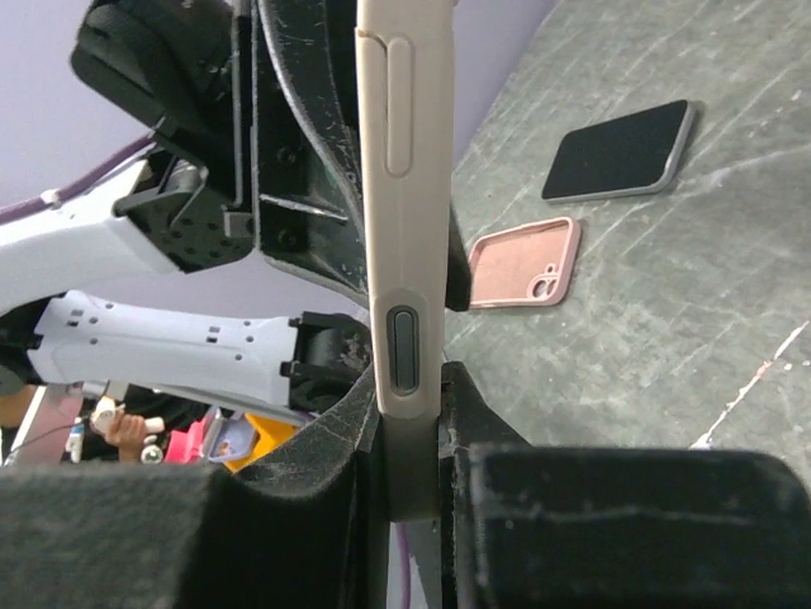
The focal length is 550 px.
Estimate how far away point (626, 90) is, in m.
0.467
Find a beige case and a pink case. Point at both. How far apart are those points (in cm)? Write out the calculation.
Beige case: at (403, 32), depth ≈ 7.1 cm
Pink case: at (520, 256), depth ≈ 50.7 cm
Offset in the image plane ≈ 7.4 cm
Depth offset = 50.7 − 7.1 = 43.6 cm
Straight-line distance = √(offset in the image plane² + depth offset²) = √(7.4² + 43.6²) = 44.2 cm
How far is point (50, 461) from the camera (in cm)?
88.7
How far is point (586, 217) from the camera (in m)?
0.452
